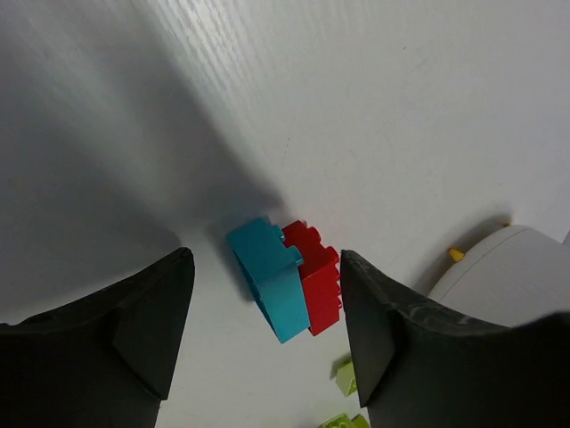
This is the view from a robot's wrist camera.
Operator: Which is the far one, the surface at (x=489, y=149) or the surface at (x=411, y=299)? Reply in plain English.
Robot: Of the surface at (x=489, y=149) and the surface at (x=411, y=299), the one with the larger depth is the surface at (x=489, y=149).
Operator: Tell me how far into the scene the surface at (x=260, y=244) sits, measured from the camera. Use millimetres. Reply in plain English.
Robot: The depth of the surface at (x=260, y=244) is 164 millimeters.
Operator: What depth would a depth sensor at the camera report for the surface at (x=122, y=259) in millimetres? Reply in plain English.
Robot: From where the picture was taken, the surface at (x=122, y=259) is about 149 millimeters away.
Operator: How far does the camera sit from the surface at (x=366, y=153) in millimetres? Reply in plain English.
Robot: The camera sees the surface at (x=366, y=153) at a depth of 191 millimeters.
Operator: Can you measure the surface at (x=265, y=26) to the surface at (x=260, y=244) in millimetres? Reply in plain English.
Robot: The surface at (x=260, y=244) lies at a distance from the surface at (x=265, y=26) of about 90 millimeters.
Operator: How far from the surface at (x=366, y=153) is the surface at (x=411, y=299) in millimetres? Reply in plain English.
Robot: The distance of the surface at (x=411, y=299) from the surface at (x=366, y=153) is about 115 millimeters.
Operator: Depth reading at the surface at (x=265, y=26) in millimetres? Reply in plain English.
Robot: The distance between the lens and the surface at (x=265, y=26) is 122 millimeters.
Operator: how far apart the surface at (x=489, y=149) and the surface at (x=122, y=259)
Use millimetres. Reply in plain English.
Robot: As the crow flies, the surface at (x=489, y=149) to the surface at (x=122, y=259) is 264 millimeters.
